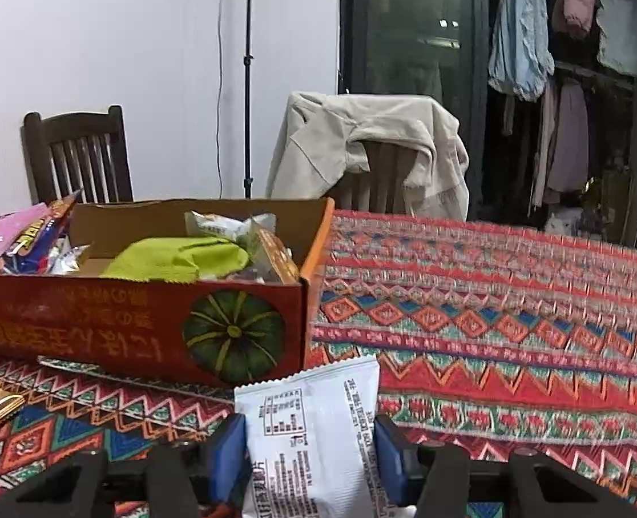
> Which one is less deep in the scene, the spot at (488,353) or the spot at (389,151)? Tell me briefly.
Pretty sure it's the spot at (488,353).
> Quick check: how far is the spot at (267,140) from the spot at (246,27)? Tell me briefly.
Somewhere around 54.7 centimetres.
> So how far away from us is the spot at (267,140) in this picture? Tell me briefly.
The camera is 185.9 centimetres from the spot at (267,140).
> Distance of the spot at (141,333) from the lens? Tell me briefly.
Its depth is about 22.8 centimetres.
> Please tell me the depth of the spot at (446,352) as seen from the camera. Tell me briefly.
The camera is 28.4 centimetres from the spot at (446,352).
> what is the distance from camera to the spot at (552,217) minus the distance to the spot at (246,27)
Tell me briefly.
It's 147.5 centimetres deeper.
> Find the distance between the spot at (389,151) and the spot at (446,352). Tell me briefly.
Approximately 96.2 centimetres.
